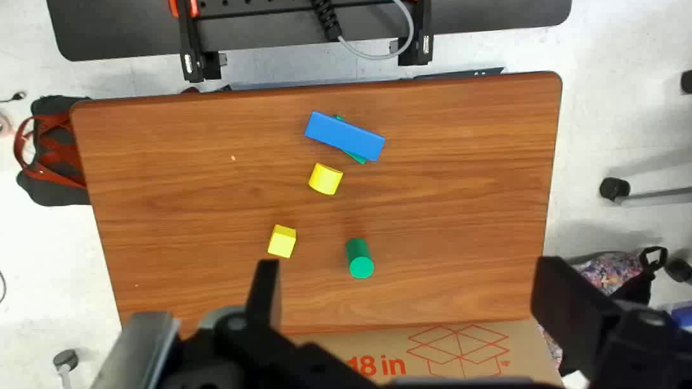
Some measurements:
Looking at the picture, what's the actual width of the wooden table? Reply in plain English.
roughly 33.7 centimetres
I need the length of the wooden table. Reply in plain English.
Roughly 58.3 centimetres at its longest.
Quick check: how far is the wooden table @ (444, 203) from the black perforated bench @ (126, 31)? Reply in plain English.
Best guess: 44.1 centimetres.
